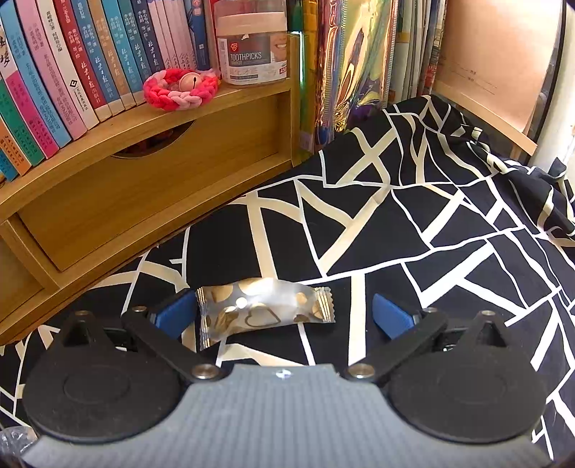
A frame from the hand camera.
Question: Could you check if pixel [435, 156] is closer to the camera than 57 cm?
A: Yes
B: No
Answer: A: Yes

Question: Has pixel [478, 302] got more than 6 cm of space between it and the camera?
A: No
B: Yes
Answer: B: Yes

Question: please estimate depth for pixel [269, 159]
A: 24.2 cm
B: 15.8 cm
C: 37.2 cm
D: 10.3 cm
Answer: A: 24.2 cm

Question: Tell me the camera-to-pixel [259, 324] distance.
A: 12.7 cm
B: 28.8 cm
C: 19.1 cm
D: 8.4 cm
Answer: A: 12.7 cm

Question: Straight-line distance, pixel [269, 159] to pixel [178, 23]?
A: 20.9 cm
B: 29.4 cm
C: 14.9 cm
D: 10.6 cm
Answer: C: 14.9 cm

